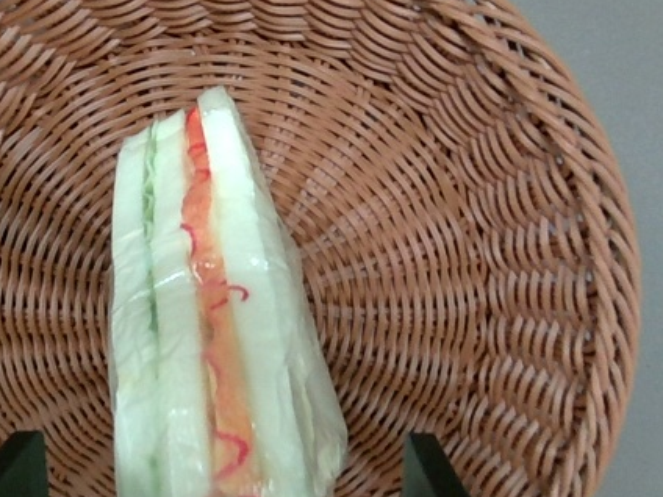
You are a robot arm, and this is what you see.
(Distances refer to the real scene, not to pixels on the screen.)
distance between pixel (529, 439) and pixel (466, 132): 12 cm.
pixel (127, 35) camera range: 22 cm.
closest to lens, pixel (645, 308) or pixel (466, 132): Pixel (466, 132).
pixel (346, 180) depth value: 24 cm.
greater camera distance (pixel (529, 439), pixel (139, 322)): Pixel (529, 439).
